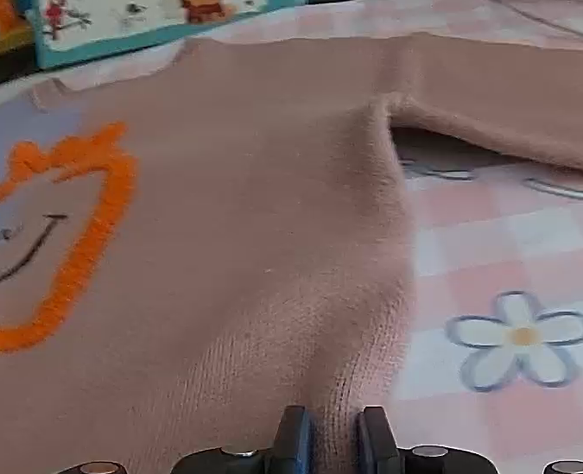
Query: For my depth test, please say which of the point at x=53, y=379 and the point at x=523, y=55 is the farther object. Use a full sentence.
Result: Of the point at x=53, y=379 and the point at x=523, y=55, the camera is farther from the point at x=523, y=55.
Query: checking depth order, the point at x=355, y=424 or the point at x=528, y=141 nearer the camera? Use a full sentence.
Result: Of the two, the point at x=355, y=424 and the point at x=528, y=141, the one nearest the camera is the point at x=355, y=424.
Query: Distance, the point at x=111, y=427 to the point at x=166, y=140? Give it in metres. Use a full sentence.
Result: A straight line from the point at x=111, y=427 to the point at x=166, y=140 would be 0.192 metres long.
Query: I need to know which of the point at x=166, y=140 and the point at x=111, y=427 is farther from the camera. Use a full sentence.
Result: Between the point at x=166, y=140 and the point at x=111, y=427, the one lying at greater depth is the point at x=166, y=140.
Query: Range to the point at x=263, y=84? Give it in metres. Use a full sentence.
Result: The point at x=263, y=84 lies at roughly 0.362 metres from the camera.
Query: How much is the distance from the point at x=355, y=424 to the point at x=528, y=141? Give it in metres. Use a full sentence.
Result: In the real scene, the point at x=355, y=424 and the point at x=528, y=141 are separated by 0.160 metres, point to point.
